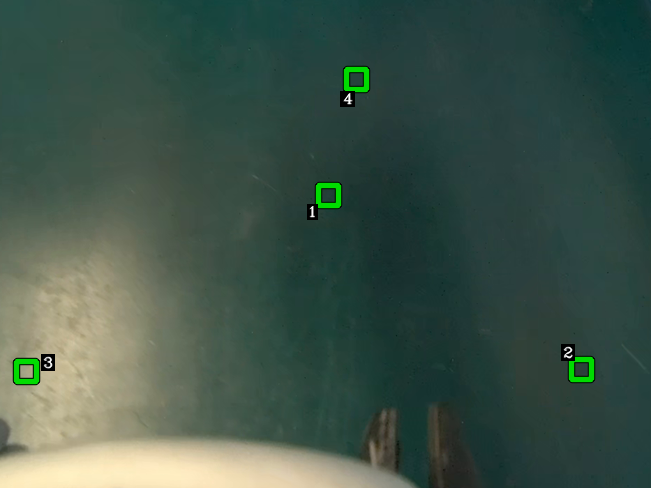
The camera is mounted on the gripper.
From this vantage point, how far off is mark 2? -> 31.3 cm
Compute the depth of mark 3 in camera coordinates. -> 35.0 cm
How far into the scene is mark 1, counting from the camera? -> 36.7 cm
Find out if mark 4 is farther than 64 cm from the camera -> no
